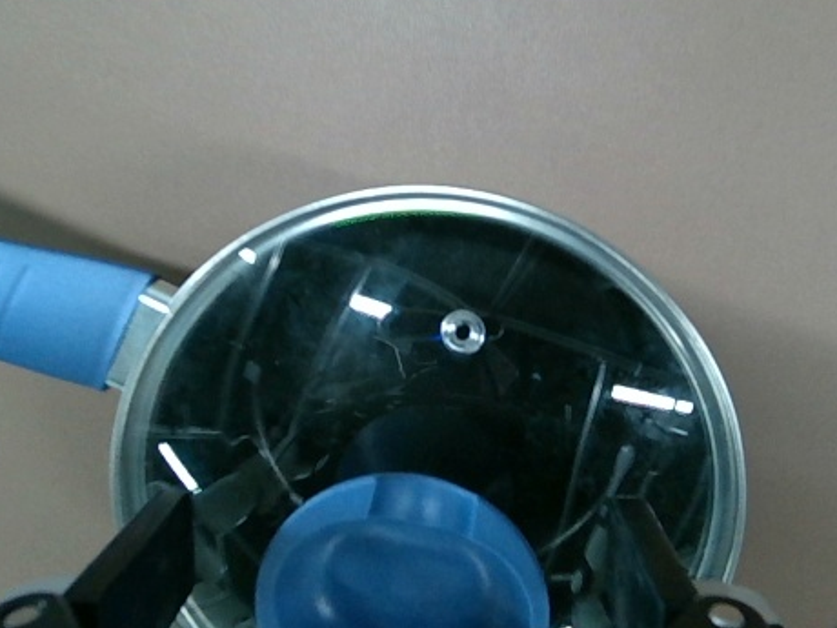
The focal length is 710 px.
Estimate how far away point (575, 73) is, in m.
0.260
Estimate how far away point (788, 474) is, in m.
0.276
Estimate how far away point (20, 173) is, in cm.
27.5
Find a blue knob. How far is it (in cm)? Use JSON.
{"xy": [401, 572], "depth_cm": 13.8}
